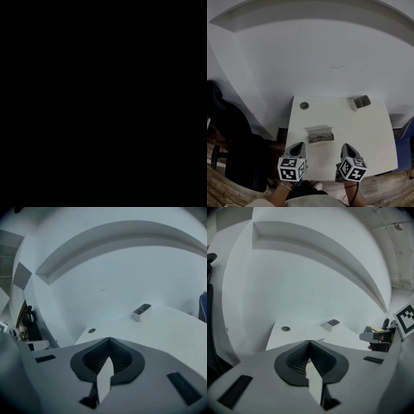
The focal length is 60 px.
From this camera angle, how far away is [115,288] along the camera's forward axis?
414mm

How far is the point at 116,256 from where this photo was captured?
0.336 meters

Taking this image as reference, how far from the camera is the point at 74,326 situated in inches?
23.78

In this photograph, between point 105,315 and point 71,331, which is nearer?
point 105,315

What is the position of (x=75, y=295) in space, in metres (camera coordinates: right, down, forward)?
(-0.232, -0.125, 0.486)

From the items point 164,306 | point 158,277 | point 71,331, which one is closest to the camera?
point 158,277

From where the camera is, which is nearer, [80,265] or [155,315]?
[155,315]

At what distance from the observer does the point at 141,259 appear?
304 millimetres

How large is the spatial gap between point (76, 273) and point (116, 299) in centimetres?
37.8

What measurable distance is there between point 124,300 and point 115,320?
0.181 m

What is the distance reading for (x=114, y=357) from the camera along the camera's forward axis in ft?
0.292

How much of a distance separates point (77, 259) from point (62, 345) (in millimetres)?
776

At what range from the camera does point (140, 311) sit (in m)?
0.367

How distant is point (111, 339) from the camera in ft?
0.314

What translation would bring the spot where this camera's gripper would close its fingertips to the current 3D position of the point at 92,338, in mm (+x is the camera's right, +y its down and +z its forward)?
(-80, 128, 266)

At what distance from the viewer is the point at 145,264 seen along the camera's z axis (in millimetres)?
312

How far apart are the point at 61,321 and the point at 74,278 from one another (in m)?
0.474

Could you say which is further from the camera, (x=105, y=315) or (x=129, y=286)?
(x=105, y=315)

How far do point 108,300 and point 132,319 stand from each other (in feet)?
0.742

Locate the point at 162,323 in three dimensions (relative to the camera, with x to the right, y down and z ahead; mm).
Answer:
(321, 77, 241)

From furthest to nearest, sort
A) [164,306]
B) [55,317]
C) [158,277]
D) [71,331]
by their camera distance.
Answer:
[71,331], [55,317], [164,306], [158,277]

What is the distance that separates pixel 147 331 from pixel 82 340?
1.311ft

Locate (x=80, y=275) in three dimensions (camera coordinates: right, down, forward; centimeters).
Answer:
(-18.4, -26.7, 42.6)

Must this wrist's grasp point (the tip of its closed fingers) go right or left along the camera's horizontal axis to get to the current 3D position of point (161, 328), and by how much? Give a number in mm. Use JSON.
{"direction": "right", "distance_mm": 285}

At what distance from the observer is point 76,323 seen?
0.586m

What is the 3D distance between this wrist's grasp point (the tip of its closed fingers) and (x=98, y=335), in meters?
0.302

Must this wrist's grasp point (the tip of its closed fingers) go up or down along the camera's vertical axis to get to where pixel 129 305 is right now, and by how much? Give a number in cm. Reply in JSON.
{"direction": "up", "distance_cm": 9.4}
